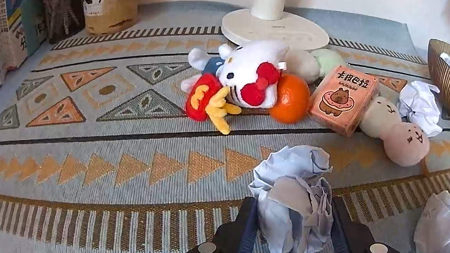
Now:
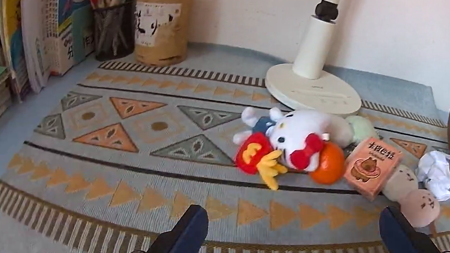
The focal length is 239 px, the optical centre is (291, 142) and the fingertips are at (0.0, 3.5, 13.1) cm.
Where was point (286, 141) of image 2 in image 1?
[235, 76]
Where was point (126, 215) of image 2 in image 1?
[73, 190]
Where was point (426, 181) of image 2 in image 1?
[410, 114]
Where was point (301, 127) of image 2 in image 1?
[251, 58]
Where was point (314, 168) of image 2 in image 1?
[271, 104]
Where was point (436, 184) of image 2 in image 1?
[422, 117]
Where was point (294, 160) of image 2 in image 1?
[246, 96]
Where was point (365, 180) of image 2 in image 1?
[337, 113]
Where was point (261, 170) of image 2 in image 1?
[210, 113]
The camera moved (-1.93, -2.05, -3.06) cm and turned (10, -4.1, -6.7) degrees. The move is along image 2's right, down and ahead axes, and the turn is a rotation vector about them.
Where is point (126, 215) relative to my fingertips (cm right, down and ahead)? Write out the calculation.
Match in image 1: (73, 190)
Lens distortion: too large to triangulate
Depth ≈ 14.5 cm
Right of the camera ≈ -12.7 cm
Down from the camera ≈ 5.6 cm
Offset = (right, down, depth) - fingertips = (-12.7, 5.6, 14.5) - (0.0, 3.5, 13.1) = (-12.7, 2.1, 1.4) cm
Between the fingers? no
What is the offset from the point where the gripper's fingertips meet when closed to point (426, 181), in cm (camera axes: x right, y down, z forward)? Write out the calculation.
Match in image 1: (410, 114)
Lens distortion: too large to triangulate
Depth ≈ 25.0 cm
Right of the camera ≈ 16.2 cm
Down from the camera ≈ 4.6 cm
Offset = (right, down, depth) - fingertips = (16.2, 4.6, 25.0) - (0.0, 3.5, 13.1) = (16.2, 1.1, 11.9) cm
Between the fingers? no
